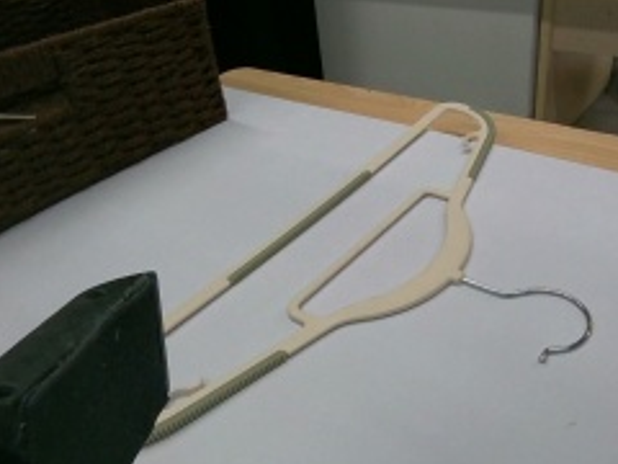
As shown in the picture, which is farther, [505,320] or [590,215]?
[590,215]

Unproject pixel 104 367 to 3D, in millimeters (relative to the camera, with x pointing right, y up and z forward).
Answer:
(-27, -18, 75)

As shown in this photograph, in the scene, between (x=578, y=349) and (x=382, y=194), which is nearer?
(x=578, y=349)

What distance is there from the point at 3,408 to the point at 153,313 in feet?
0.102

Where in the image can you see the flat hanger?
[354, 261]

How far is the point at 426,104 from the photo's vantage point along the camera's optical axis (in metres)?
0.593

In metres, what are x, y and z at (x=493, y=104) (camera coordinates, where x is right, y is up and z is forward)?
(0.528, 0.364, 1.574)

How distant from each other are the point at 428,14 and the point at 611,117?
689 millimetres

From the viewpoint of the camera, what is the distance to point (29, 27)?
667 mm

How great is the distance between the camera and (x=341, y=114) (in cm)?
54.6

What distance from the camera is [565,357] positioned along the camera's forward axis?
0.264 meters

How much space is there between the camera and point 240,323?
32.7cm

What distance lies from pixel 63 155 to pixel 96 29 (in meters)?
0.103

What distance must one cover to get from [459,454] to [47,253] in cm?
32.6

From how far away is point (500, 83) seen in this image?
5.021 ft

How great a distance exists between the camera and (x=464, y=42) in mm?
1538

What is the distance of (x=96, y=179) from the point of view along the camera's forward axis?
500 millimetres

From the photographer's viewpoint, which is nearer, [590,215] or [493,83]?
[590,215]
